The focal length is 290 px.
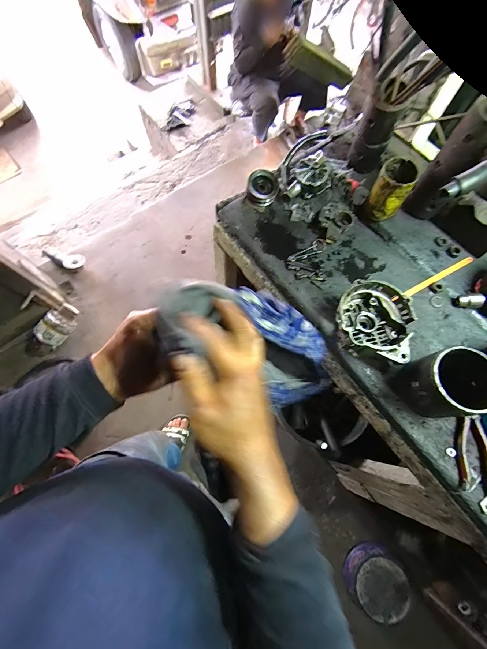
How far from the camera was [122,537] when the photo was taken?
9.20 inches

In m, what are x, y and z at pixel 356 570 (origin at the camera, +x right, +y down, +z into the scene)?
(0.428, 0.935, 1.081)

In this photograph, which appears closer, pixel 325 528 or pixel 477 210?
pixel 477 210

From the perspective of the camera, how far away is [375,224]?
0.69 meters

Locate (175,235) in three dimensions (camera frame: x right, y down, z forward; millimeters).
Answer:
(-392, -515, 1646)

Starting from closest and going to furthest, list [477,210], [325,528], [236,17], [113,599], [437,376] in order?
[113,599], [437,376], [477,210], [325,528], [236,17]

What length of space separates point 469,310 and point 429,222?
0.23 metres

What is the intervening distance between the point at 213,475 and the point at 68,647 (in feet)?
0.55

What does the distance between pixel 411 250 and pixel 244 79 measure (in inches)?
72.22

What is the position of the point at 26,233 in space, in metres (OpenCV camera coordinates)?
(-1.566, -0.658, 2.062)

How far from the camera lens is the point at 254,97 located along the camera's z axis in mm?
1843

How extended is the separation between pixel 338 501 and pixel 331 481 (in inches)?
3.06

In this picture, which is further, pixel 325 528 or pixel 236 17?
pixel 236 17

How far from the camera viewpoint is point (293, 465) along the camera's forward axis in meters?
1.25

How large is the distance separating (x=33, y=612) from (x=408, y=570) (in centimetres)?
135.5

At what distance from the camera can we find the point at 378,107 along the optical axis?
0.58 meters

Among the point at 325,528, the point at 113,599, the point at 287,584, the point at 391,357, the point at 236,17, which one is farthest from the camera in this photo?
the point at 236,17

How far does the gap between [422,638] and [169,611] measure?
160.4 cm

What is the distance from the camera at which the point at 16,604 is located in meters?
0.16

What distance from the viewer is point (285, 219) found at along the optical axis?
699 mm

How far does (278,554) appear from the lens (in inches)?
9.80

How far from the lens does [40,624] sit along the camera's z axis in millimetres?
162

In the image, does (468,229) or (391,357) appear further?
(468,229)
